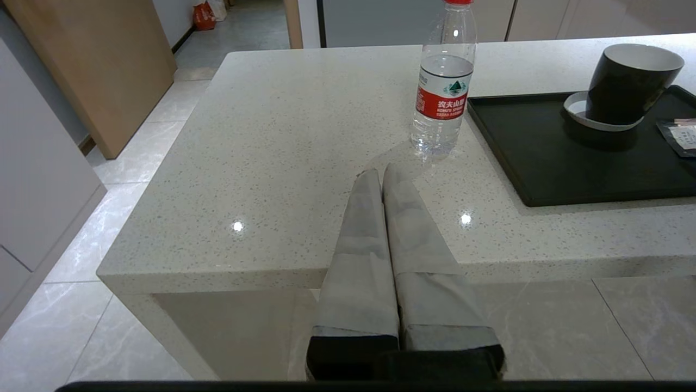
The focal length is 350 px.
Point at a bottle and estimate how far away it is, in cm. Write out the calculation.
Location: (443, 87)
Opposite edges: (418, 76), (469, 83)
Size in the image = √((469 − 418)² + (83 − 76)²) = 51 px
Real size ≈ 6.1 cm
Depth = focal length × real size / size in the image = 350 × 6.1 / 51 = 41.9 cm
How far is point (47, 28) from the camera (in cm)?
164.9
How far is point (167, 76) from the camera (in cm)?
293.7
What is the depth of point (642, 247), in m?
0.356
